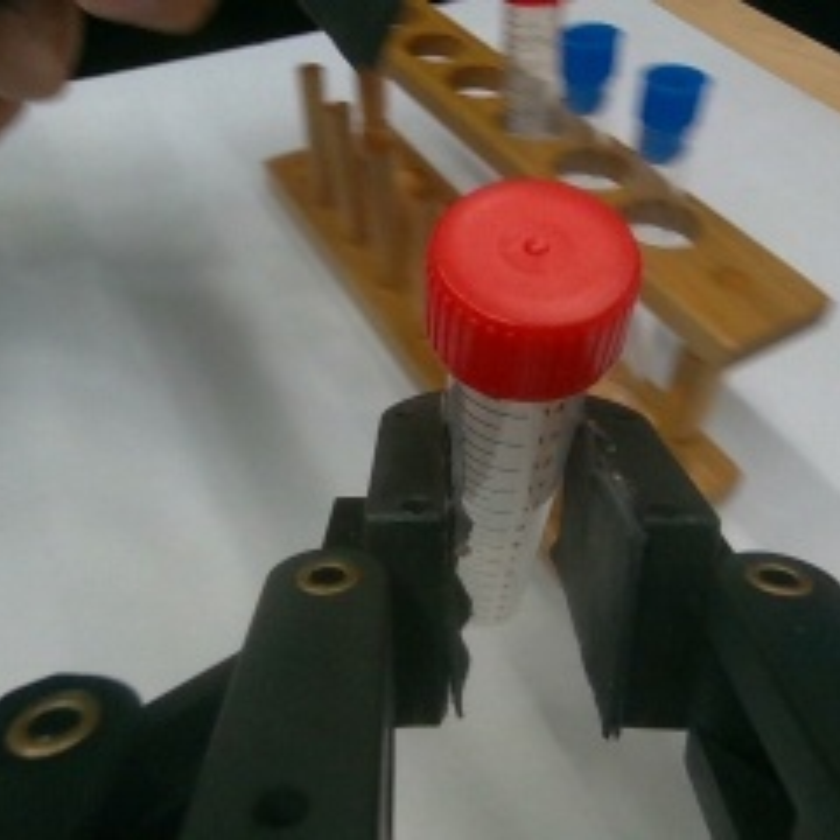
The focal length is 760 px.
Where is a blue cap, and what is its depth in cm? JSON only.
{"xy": [673, 78], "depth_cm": 18.0}
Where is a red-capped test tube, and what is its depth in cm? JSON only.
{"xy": [533, 253], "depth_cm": 6.0}
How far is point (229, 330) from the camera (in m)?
0.300
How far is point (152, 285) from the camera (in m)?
0.317
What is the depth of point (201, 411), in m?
0.272
